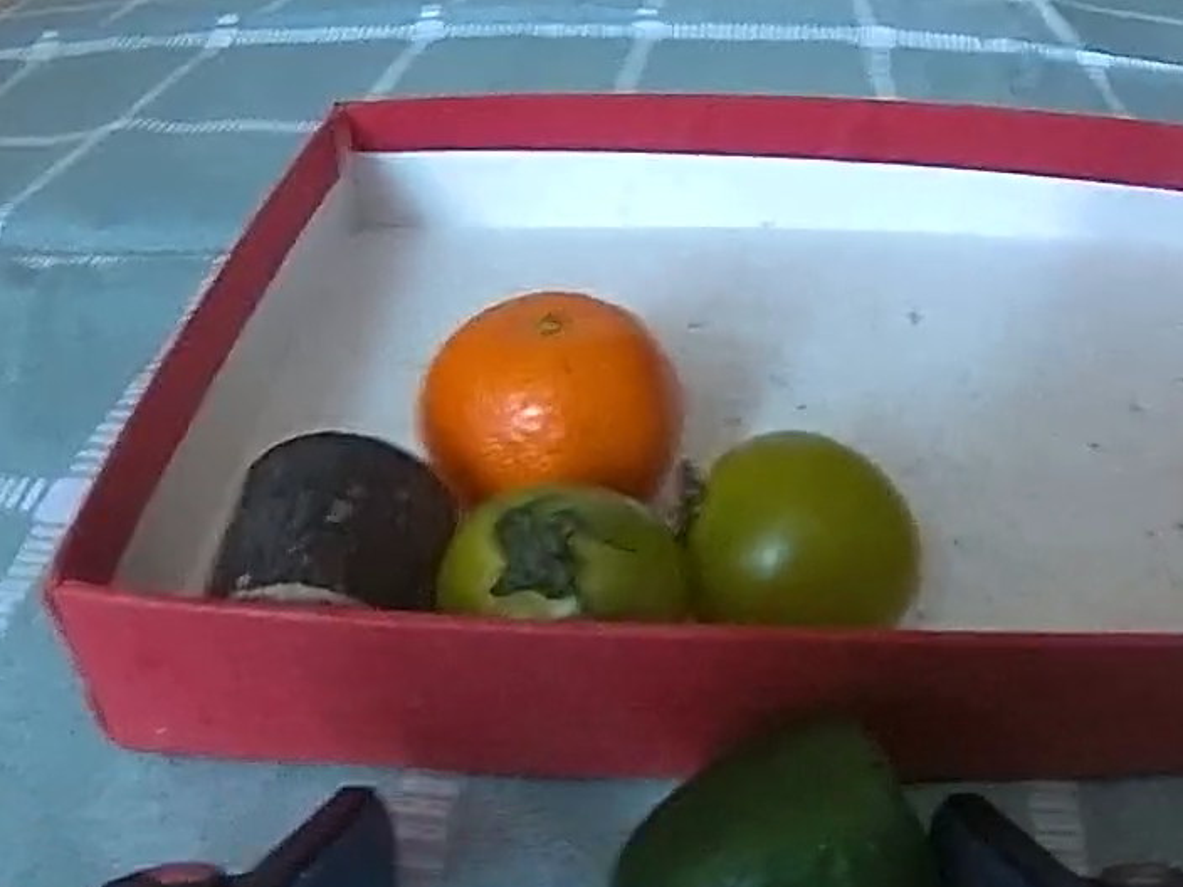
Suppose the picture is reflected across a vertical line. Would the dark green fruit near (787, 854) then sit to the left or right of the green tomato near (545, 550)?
left
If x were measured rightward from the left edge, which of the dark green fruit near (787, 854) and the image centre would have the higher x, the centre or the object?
the object
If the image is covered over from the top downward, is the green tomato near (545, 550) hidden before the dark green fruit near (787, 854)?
yes
